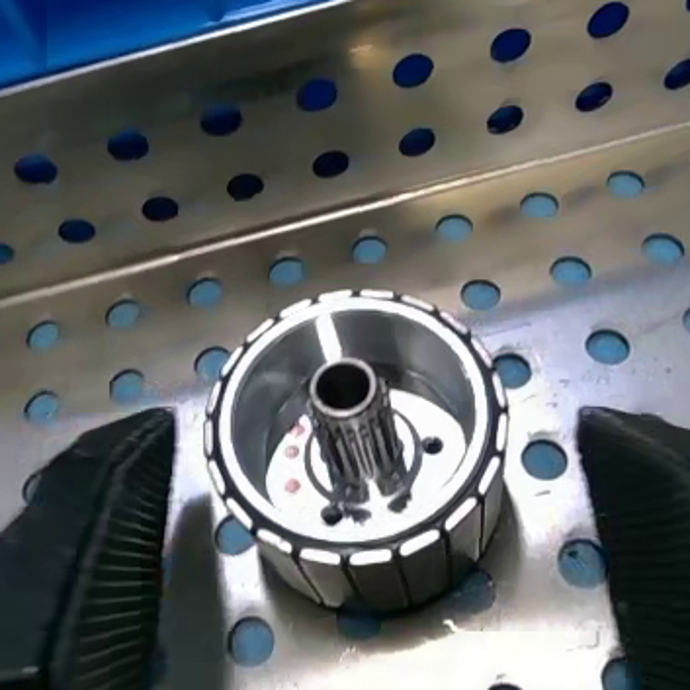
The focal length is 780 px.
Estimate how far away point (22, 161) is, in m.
0.116
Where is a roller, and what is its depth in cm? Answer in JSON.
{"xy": [354, 448], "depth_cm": 8.8}
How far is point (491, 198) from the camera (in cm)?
13.1
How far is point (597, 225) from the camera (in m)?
0.125
